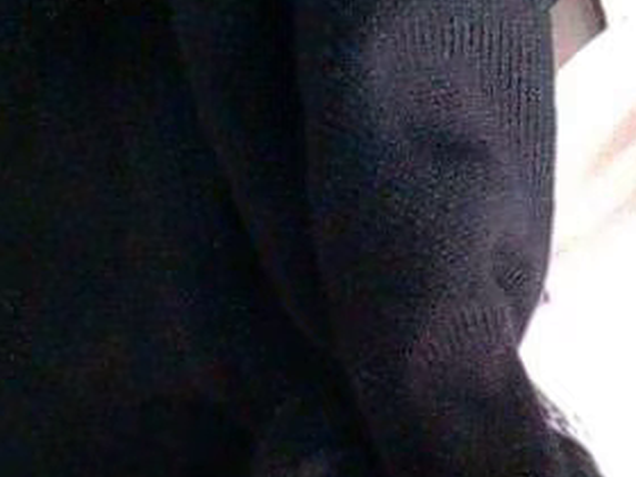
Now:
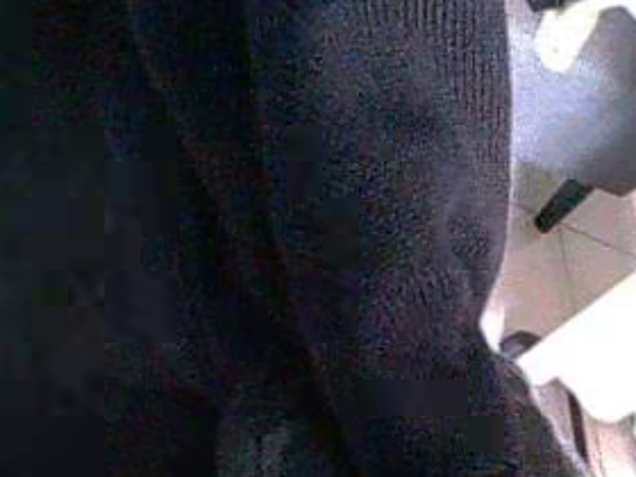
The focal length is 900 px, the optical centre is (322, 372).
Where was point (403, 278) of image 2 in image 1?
moved
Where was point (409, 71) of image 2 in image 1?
moved
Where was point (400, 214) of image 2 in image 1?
moved
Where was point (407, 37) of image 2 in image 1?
moved
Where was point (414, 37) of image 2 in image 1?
moved
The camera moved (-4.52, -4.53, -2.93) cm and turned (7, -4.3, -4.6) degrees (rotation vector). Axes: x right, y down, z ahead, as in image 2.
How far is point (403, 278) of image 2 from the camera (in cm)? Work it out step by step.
Match in image 1: it moved, so can't triangulate
Depth ≈ 6.6 cm
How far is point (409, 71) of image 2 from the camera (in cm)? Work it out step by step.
Match in image 1: it moved, so can't triangulate
Depth ≈ 6.8 cm
